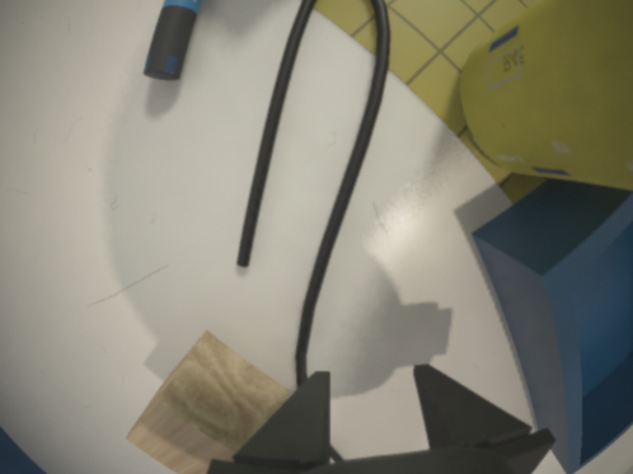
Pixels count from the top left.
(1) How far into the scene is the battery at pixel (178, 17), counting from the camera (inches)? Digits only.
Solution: 2.9
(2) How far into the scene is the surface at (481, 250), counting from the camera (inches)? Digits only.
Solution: 3.8
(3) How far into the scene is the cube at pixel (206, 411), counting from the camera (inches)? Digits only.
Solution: 3.3
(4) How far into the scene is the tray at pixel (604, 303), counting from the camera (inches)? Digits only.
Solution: 3.9
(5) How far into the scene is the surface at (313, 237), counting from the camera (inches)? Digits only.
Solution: 4.0
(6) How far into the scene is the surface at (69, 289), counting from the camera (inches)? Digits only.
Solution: 4.7
